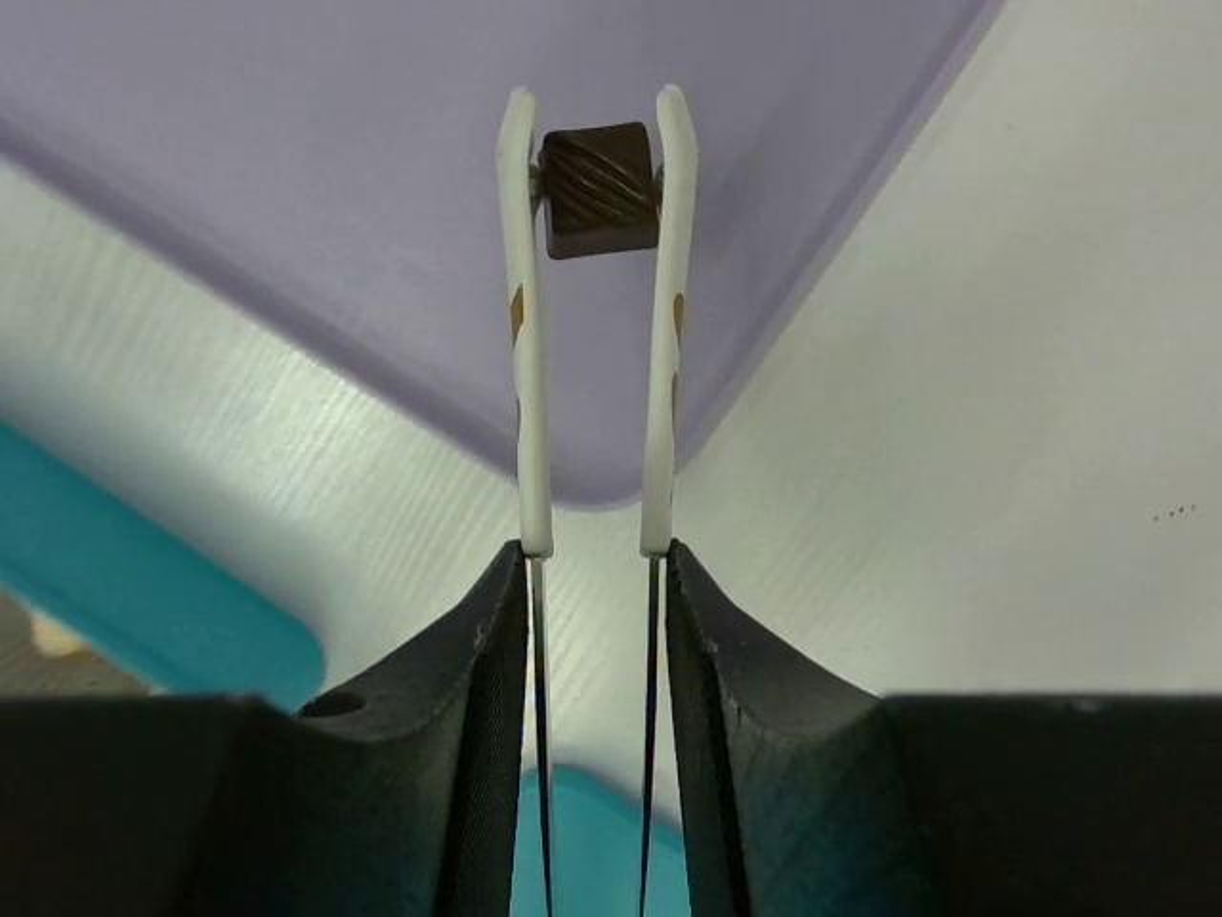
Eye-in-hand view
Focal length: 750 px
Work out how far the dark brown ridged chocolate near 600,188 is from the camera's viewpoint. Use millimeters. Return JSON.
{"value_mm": 159}
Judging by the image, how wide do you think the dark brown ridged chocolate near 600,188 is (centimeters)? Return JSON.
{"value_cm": 2.3}
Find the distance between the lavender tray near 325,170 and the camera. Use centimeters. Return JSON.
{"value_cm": 22.8}
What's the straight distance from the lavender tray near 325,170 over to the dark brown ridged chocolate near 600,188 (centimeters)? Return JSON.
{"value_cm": 11.4}
